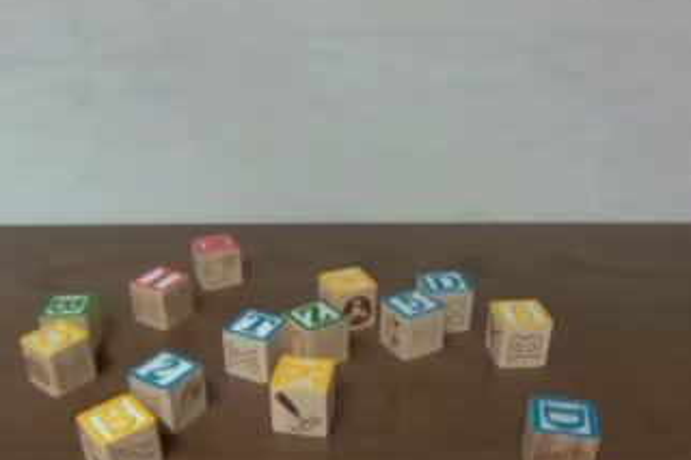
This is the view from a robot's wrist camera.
The real-world width of the yellow-topped cube seen at x=301, y=383 is close to 3.3 cm.
